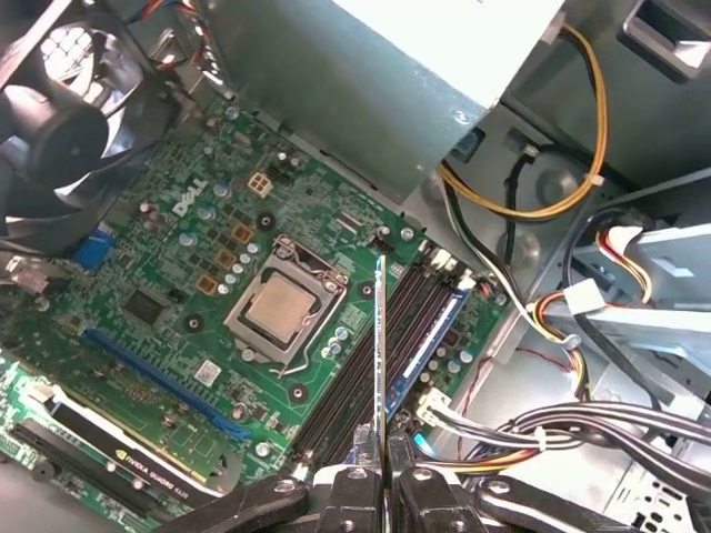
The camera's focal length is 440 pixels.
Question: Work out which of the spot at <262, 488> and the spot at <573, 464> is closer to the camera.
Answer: the spot at <262, 488>

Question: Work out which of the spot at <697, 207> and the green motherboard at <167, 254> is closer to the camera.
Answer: the spot at <697, 207>

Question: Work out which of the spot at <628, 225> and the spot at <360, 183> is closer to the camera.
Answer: the spot at <628, 225>

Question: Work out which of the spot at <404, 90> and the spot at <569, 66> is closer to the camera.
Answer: the spot at <404, 90>

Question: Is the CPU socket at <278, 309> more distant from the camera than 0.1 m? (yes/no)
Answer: yes

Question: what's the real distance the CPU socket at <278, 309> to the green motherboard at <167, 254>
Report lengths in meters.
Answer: about 0.075 m

